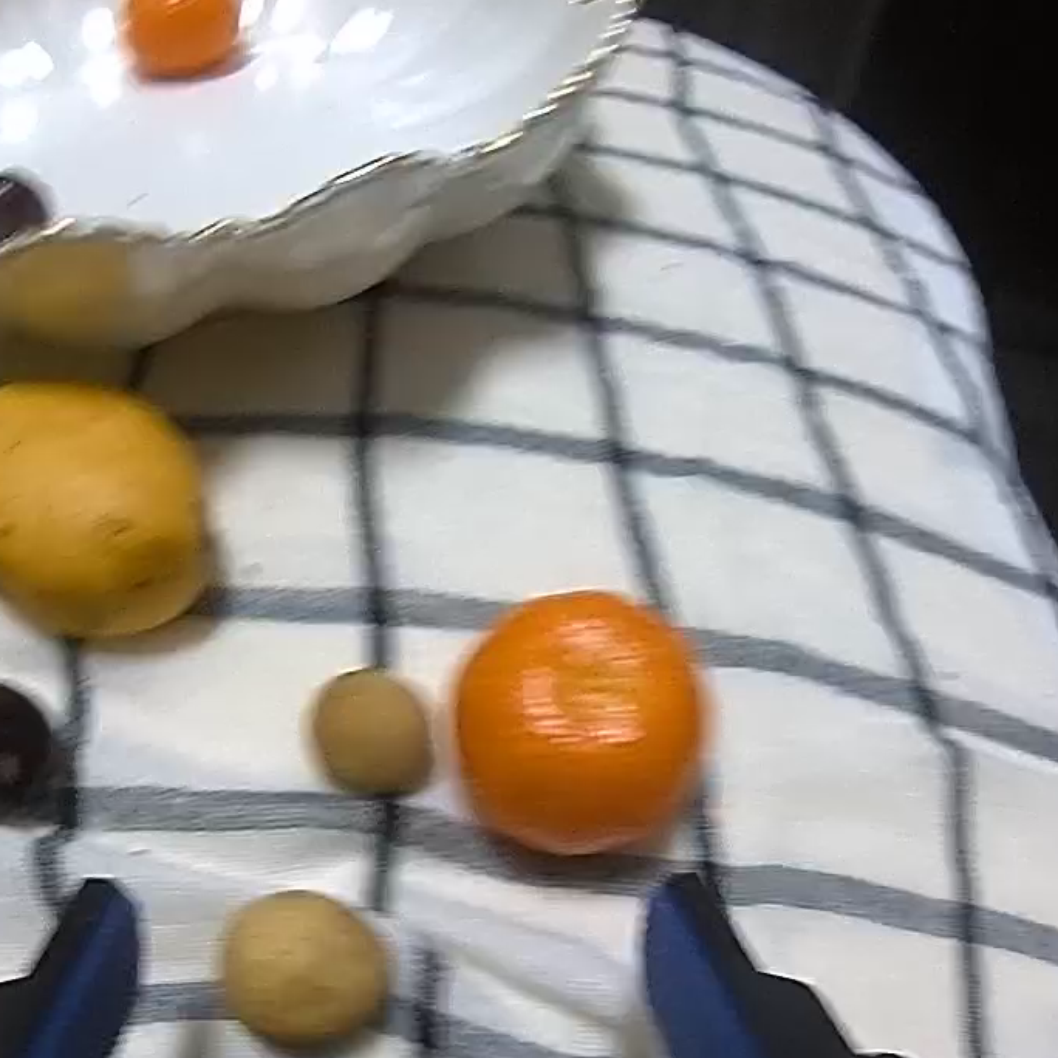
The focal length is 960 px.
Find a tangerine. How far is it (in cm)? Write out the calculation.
Location: (580, 721)
Edge pixels: (576, 591), (576, 857)
Apparent size = 857 - 591 = 266 px
Physical size ~ 4.5 cm
Distance = focal length * physical size / apparent size = 960 * 4.5 / 266 = 16.2 cm
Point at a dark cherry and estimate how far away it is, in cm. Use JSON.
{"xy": [8, 211], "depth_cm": 23.6}
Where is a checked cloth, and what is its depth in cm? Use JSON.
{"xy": [763, 443], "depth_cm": 22.8}
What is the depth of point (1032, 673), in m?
0.193
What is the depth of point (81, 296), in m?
0.181
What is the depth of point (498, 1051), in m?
0.146
